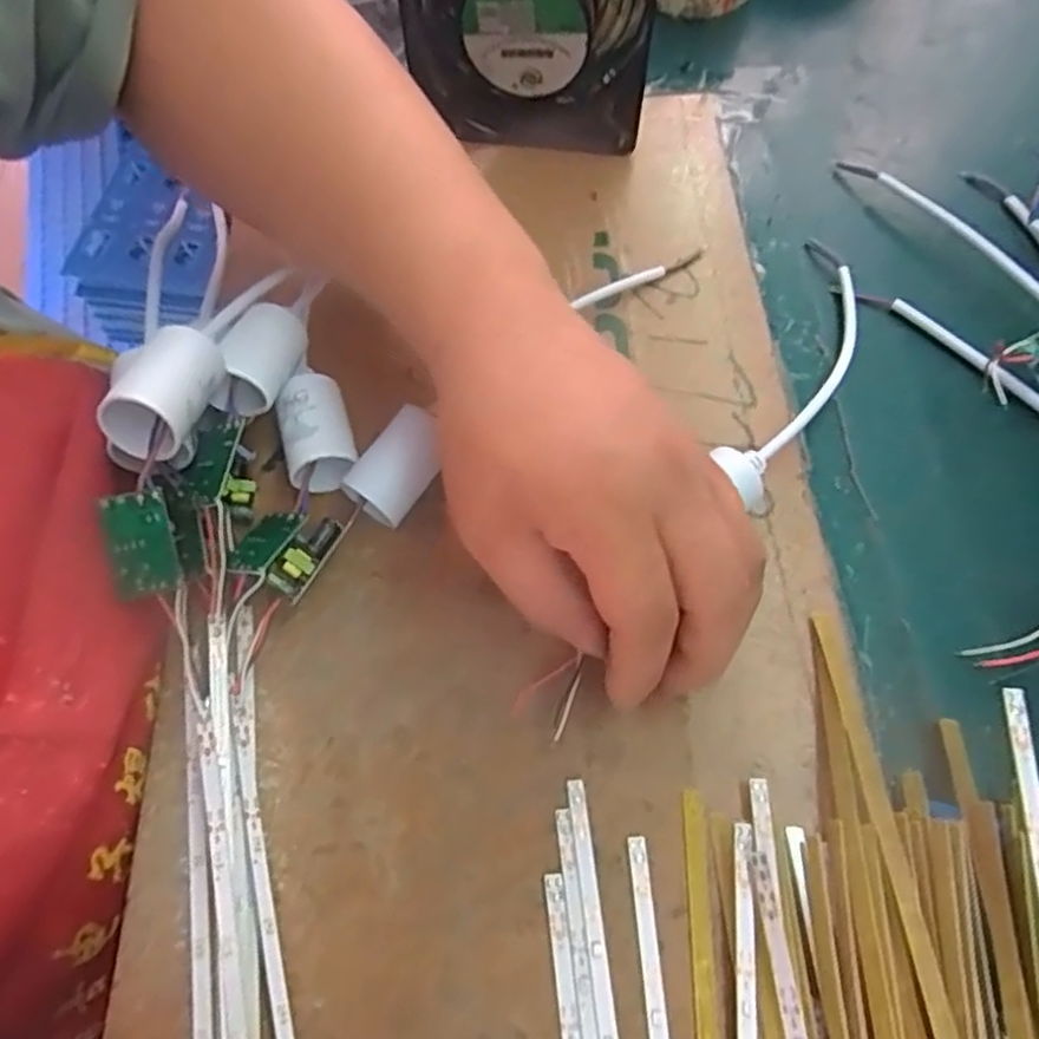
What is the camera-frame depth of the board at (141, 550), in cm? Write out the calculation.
Opposite edges: (128, 492), (154, 594)
Physical size across the line of sight ≈ 3.6 cm
Size in the image = √((154 - 128)² + (594 - 492)²) = 105 px
Focal length ≈ 760 px
Distance from the camera = focal length · physical size / size in the image = 760 · 3.6 / 105 = 26.1 cm
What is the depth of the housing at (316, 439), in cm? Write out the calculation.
Opposite edges: (304, 372), (328, 493)
Physical size across the line of sight ≈ 5.1 cm
Size in the image = √((328 - 304)² + (493 - 372)²) = 123 px
Distance from the camera = focal length · physical size / size in the image = 760 · 5.1 / 123 = 31.5 cm
